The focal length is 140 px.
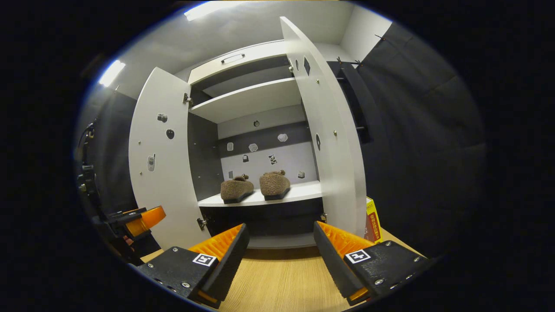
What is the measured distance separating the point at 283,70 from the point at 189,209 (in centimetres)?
82.7

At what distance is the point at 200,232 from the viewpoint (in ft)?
1.390

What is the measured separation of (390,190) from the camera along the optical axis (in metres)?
0.708

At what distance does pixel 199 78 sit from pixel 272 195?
68.5 cm

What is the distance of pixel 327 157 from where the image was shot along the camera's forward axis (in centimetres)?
25.3

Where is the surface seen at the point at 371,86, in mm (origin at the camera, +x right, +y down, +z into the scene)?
(747, -669, 773)

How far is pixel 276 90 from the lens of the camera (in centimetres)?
52.7

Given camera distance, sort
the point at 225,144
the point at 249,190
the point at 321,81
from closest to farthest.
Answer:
the point at 321,81 < the point at 249,190 < the point at 225,144

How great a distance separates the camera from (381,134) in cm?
75.6

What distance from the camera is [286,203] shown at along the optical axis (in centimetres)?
69.4

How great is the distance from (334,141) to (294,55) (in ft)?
1.017

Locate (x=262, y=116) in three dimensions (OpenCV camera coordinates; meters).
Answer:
(-0.093, -0.274, 0.740)

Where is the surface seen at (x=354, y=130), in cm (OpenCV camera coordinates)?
(8.5, -3.7, 13.5)

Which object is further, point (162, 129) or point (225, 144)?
point (225, 144)

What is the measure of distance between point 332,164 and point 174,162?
500 mm

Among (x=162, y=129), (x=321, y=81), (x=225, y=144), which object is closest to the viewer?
(x=321, y=81)

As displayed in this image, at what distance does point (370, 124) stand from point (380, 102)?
25.2 centimetres

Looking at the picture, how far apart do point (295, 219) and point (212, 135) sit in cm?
67.3

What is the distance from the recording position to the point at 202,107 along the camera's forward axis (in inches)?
20.56

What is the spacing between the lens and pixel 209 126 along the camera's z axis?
0.681 metres

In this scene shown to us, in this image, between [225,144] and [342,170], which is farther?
[225,144]

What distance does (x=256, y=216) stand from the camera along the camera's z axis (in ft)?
2.354

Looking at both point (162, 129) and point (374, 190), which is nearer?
point (162, 129)
